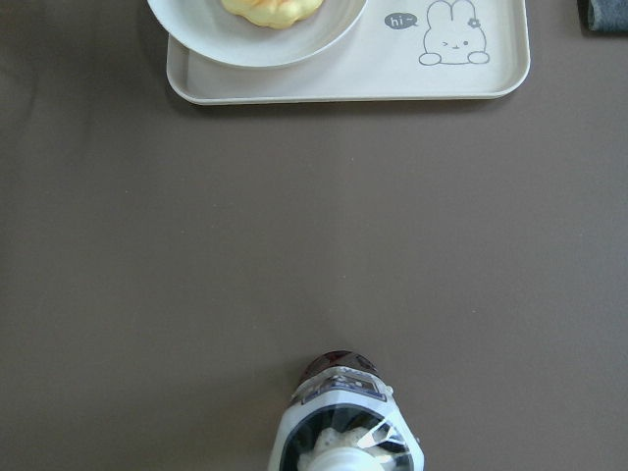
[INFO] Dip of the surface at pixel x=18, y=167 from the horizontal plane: 0°
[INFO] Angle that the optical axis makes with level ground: 80°
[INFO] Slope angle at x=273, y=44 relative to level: 3°
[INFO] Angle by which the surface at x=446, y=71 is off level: 1°
